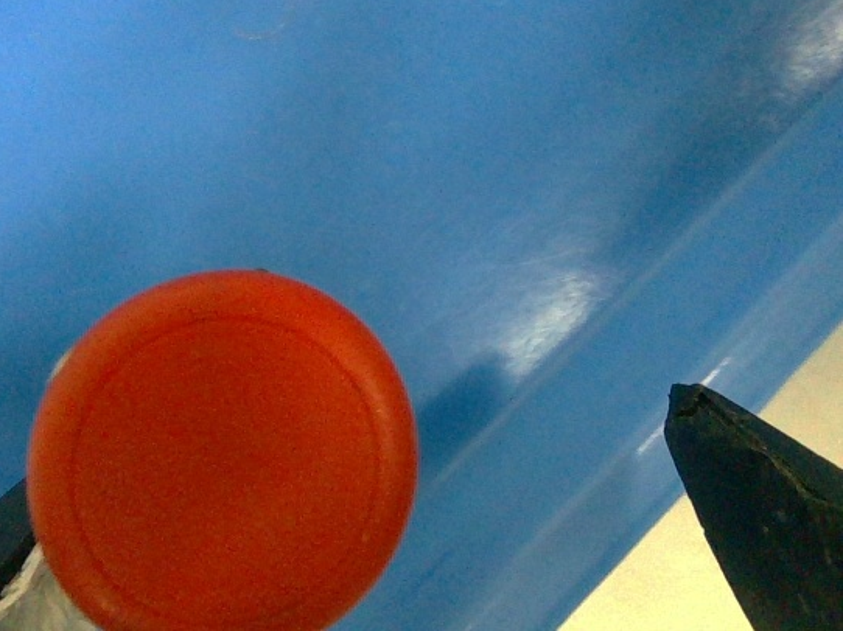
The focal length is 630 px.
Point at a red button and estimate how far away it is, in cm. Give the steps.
Pixel: (221, 446)
Edges: (30, 450), (416, 450)
Apparent size = 416 − 30 = 386 px
True size ≈ 3.6 cm
Distance = focal length × true size ÷ apparent size = 630 × 3.6 ÷ 386 = 5.9 cm
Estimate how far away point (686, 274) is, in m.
0.134
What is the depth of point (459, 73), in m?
0.143
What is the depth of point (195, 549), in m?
0.059
